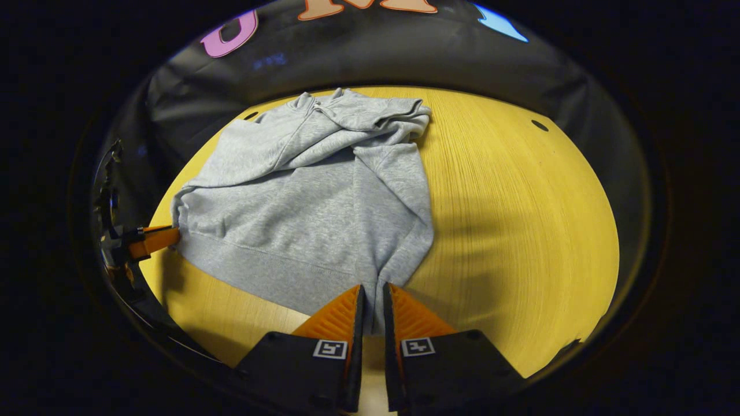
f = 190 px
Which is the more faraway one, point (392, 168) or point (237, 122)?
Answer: point (237, 122)
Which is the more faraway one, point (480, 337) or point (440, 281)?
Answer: point (440, 281)
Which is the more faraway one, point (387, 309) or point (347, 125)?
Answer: point (347, 125)
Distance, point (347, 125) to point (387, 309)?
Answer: 8.5in
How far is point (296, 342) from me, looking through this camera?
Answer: 2.3in
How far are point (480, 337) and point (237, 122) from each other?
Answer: 21.5in
